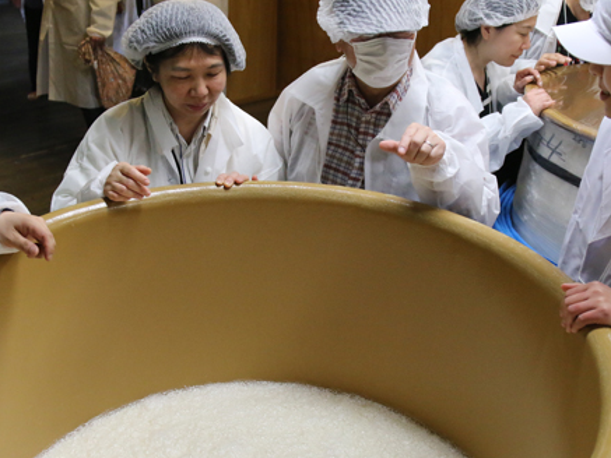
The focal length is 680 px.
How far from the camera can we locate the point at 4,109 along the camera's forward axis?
167 inches

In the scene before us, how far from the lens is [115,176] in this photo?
1.31 meters

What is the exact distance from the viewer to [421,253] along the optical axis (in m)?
1.35

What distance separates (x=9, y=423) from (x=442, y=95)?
3.53ft

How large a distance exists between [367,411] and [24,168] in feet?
8.53

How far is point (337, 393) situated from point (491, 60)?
129 cm

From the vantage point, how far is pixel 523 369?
1230 millimetres

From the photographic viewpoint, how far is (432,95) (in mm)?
1461

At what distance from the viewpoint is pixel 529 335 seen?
121 cm

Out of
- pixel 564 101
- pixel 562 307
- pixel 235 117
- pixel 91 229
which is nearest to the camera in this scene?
pixel 562 307

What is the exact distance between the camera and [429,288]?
4.48ft

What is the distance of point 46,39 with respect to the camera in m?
3.43

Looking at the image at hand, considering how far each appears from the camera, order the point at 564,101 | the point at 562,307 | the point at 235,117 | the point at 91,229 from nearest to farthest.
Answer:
the point at 562,307 < the point at 91,229 < the point at 235,117 < the point at 564,101

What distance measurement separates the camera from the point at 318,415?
1.48 meters

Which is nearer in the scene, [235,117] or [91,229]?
[91,229]

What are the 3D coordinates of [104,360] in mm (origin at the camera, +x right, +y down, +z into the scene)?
(-415, 272, 1400)

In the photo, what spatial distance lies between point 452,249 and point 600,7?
0.49 m

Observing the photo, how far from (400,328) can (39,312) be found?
71cm

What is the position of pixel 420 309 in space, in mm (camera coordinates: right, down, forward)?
(231, 162, 1390)

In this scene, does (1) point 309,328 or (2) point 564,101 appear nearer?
(1) point 309,328

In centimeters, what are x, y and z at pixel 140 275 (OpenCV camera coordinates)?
(-34, 10, 139)

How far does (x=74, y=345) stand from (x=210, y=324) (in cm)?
29

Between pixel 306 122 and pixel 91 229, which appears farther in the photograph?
pixel 306 122
